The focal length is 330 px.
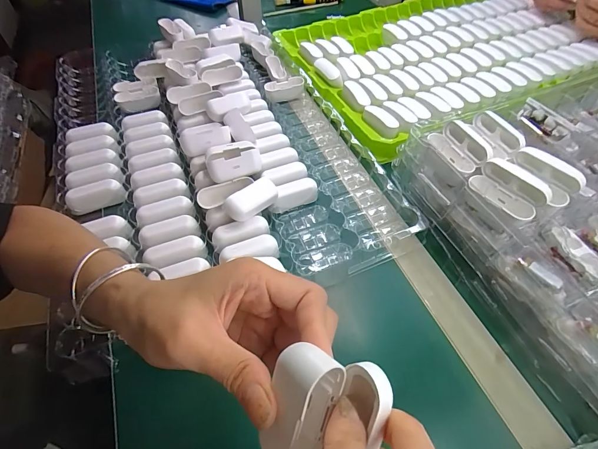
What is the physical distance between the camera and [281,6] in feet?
2.64

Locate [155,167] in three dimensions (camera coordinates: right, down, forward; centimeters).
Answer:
(-18.1, -7.2, 42.1)

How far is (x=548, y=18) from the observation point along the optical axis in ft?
2.15

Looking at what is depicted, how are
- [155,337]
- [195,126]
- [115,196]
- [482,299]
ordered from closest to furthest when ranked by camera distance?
[155,337], [482,299], [115,196], [195,126]

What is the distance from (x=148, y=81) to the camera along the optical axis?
547 millimetres

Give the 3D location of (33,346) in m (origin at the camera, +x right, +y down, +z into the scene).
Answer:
(-0.567, 0.261, 0.714)

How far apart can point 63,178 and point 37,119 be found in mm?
1125

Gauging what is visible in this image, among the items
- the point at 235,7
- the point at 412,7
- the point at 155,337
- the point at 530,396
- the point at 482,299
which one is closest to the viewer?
the point at 155,337

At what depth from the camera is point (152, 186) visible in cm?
40.3

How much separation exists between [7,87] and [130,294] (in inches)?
48.39

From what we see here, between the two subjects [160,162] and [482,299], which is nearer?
[482,299]

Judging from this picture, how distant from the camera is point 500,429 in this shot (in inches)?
10.90

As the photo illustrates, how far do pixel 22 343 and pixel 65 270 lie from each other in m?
0.66

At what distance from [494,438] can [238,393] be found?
24.1 centimetres

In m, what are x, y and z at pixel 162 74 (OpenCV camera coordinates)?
(-0.222, -0.243, 0.542)

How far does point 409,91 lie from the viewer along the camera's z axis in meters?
0.52

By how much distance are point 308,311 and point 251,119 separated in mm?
369

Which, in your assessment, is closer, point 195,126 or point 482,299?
point 482,299

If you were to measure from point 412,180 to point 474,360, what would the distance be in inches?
7.92

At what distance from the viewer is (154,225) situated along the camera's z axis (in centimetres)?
37.2

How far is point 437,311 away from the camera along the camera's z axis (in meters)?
0.34

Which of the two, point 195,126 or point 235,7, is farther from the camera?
point 235,7

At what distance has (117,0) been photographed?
821mm
